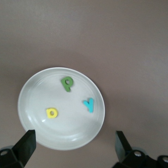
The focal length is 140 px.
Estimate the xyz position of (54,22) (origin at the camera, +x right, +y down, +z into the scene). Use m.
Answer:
(-0.065, -0.135, 0.296)

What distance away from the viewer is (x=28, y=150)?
130 millimetres

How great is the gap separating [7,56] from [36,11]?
0.123 meters

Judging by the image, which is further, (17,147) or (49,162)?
(49,162)

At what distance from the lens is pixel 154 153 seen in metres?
0.338

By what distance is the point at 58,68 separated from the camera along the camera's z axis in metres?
0.289

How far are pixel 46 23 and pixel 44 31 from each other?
0.018 m

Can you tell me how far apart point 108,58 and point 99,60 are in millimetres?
20

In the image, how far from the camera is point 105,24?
28.9cm

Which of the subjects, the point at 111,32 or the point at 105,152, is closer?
the point at 111,32

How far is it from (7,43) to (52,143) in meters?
0.262

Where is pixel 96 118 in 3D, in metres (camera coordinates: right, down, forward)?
(0.030, 0.081, 0.316)

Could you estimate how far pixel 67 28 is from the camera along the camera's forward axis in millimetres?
297

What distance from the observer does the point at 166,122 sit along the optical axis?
0.321 m

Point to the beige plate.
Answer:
[39,94]

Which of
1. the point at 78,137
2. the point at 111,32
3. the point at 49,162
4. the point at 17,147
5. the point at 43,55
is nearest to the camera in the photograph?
the point at 17,147

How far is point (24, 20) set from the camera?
300 mm

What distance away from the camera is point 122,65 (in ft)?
0.995
